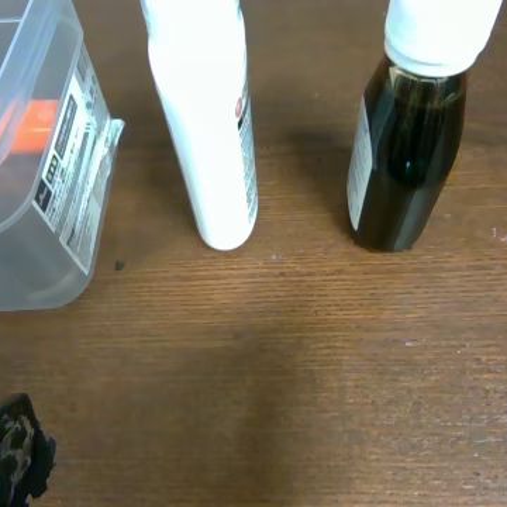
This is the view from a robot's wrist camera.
Question: If a person has spotted the white bottle at (197,41), is looking leftward in the picture the right advice for finding the white cap at (438,28)?
Answer: no

Question: If the white cap at (438,28) were exchanged with the white bottle at (197,41), would the white cap at (438,28) have to travel leftward in the camera's view?
Answer: yes

